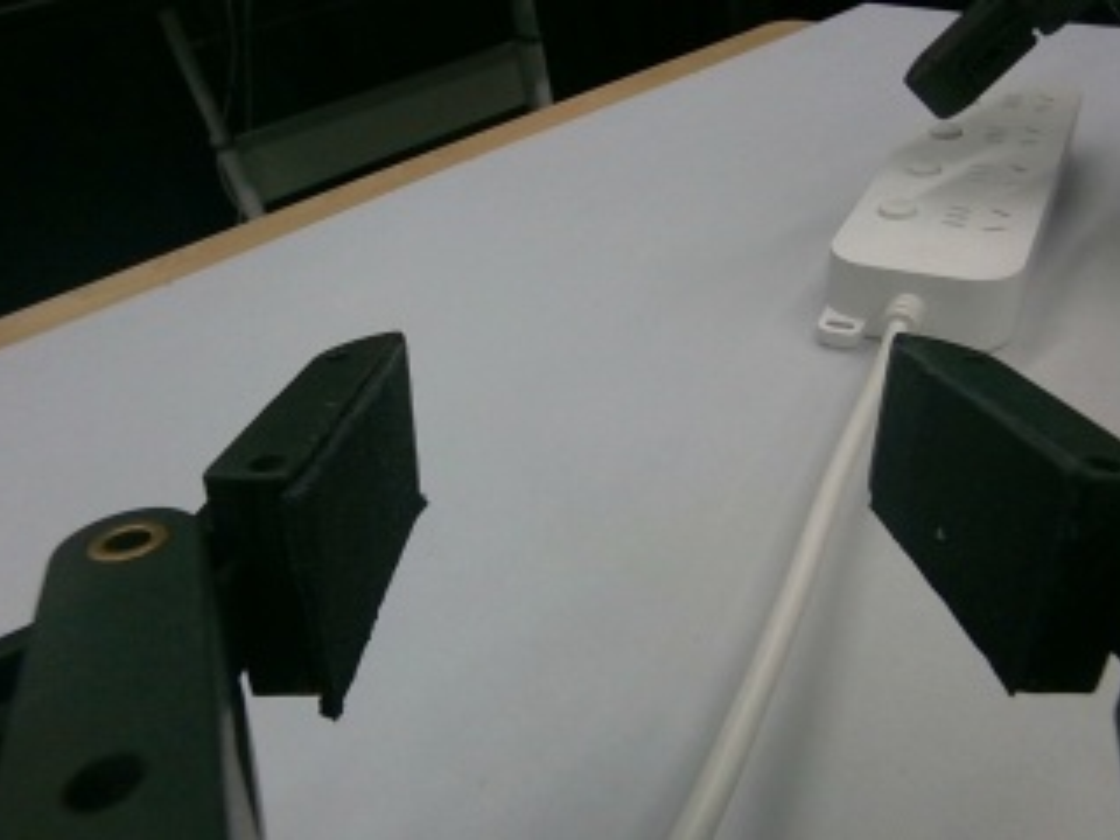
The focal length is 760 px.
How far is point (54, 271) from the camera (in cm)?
158.3
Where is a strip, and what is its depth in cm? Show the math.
Position in the image: (957, 215)
Opposite edges: (865, 191), (1039, 245)
Size in pixels = sqrt((1039 - 865)^2 + (245 - 191)^2) = 182 px
Actual size: about 7.5 cm
Distance from the camera = focal length * actual size / size in pixels = 760 * 7.5 / 182 = 31.3 cm
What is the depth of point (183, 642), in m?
0.06
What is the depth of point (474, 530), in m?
0.24
